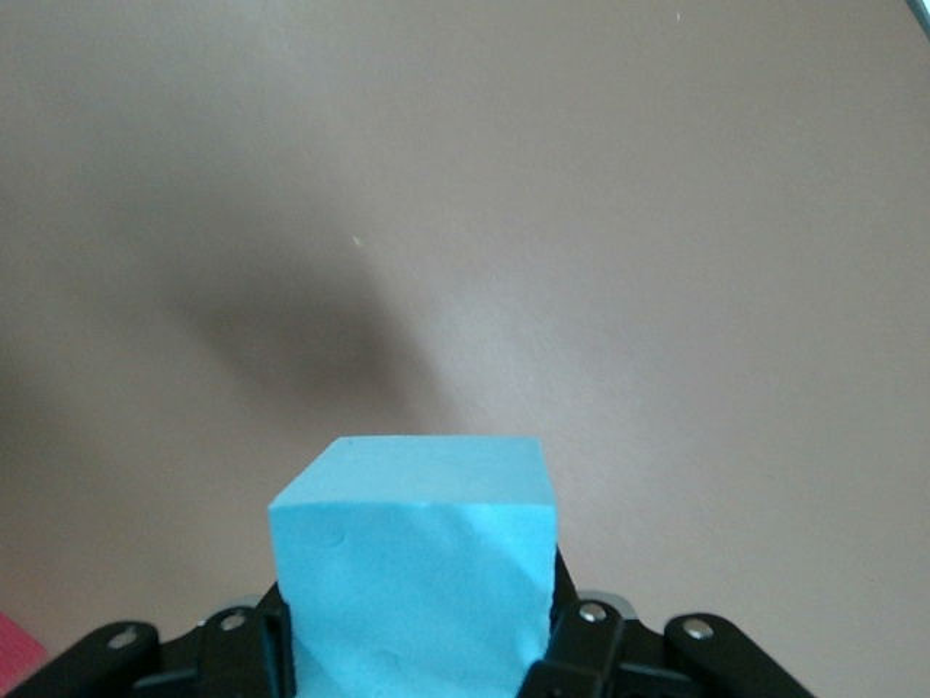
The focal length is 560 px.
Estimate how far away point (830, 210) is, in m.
0.332
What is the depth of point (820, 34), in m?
0.325
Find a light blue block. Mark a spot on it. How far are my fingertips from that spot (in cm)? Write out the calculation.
Where the fingertips would meet: at (431, 556), depth ≈ 16.4 cm
Light blue block: at (414, 541), depth ≈ 11.1 cm
Forward = object depth − fingertip depth = 11.1 − 16.4 = -5.3 cm
Right of the fingertips ≈ 0.0 cm
Down from the fingertips ≈ -2.2 cm
Straight-line distance = √(forward² + right² + down²) = √((-5.3)² + 0.0² + (-2.2)²) = 5.7 cm
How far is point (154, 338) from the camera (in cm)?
30.3
